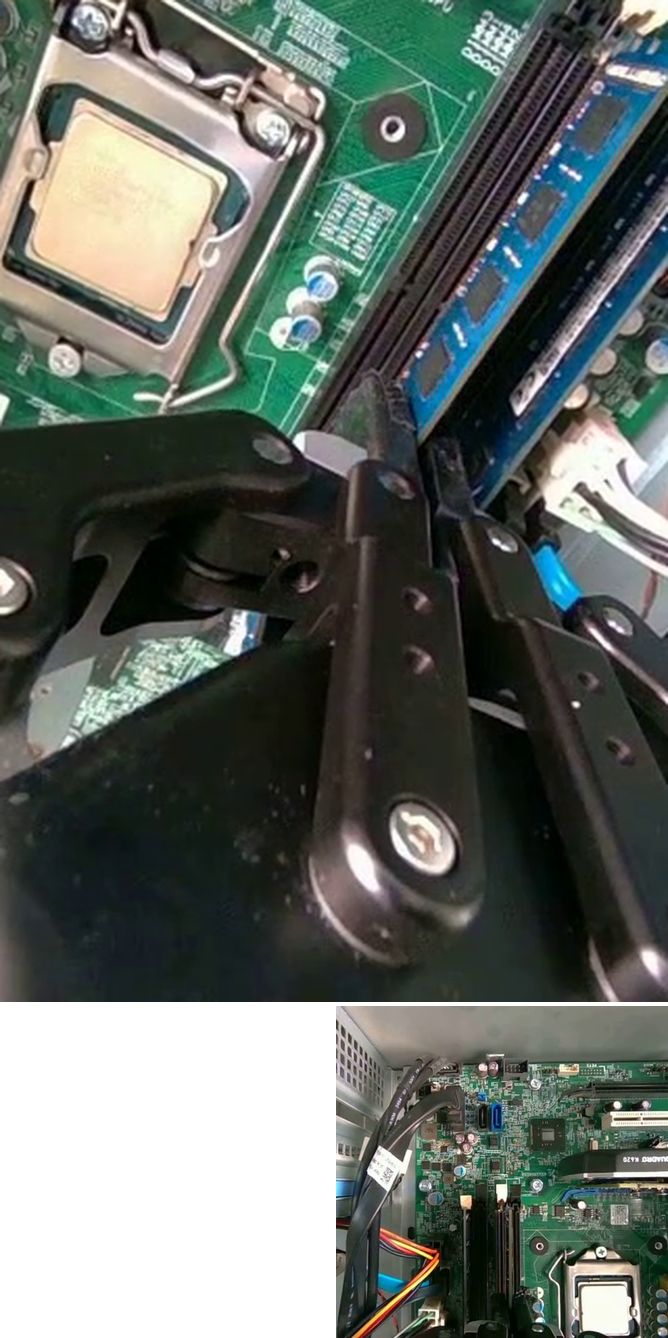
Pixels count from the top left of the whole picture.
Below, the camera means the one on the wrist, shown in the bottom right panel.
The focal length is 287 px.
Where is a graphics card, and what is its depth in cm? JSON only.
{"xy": [633, 1165], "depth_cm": 11.4}
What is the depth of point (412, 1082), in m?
0.138
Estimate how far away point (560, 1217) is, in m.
0.181
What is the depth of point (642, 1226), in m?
0.184
